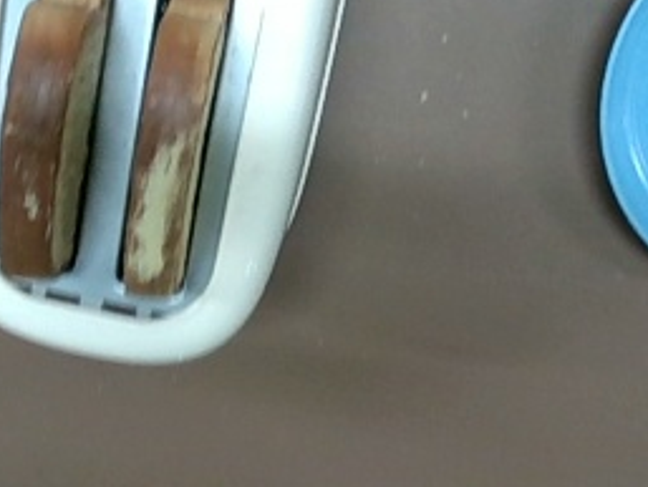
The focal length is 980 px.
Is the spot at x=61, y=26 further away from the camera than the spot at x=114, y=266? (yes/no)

No.

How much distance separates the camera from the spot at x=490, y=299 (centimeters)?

52.6 centimetres.

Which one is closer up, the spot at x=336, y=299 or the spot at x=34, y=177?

The spot at x=34, y=177.

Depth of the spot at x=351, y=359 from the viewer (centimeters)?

53.8 centimetres.

